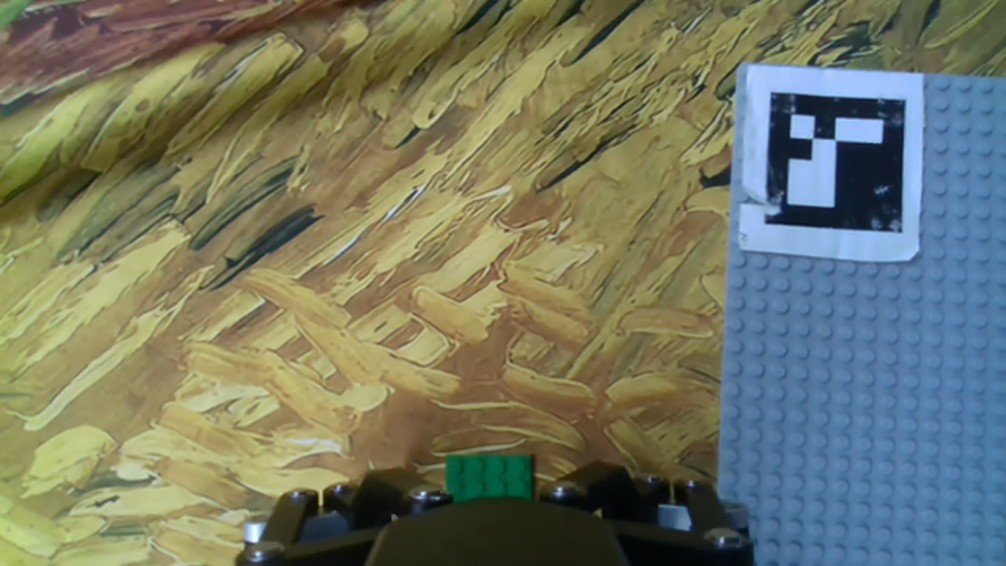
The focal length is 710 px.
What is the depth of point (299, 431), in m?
0.269
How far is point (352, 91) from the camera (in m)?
0.273
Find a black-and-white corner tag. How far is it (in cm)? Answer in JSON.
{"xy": [830, 154], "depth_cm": 26.5}
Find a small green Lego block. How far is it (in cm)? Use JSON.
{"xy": [489, 475], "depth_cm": 26.2}
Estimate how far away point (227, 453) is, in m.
0.269
